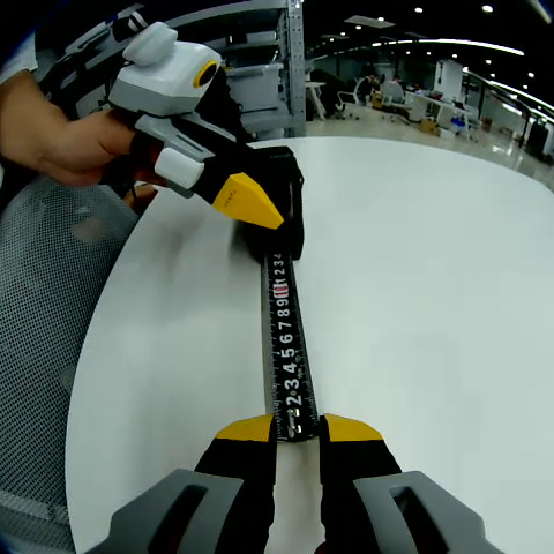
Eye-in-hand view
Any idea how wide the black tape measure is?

About 0.026 meters

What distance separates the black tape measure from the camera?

About 0.134 meters

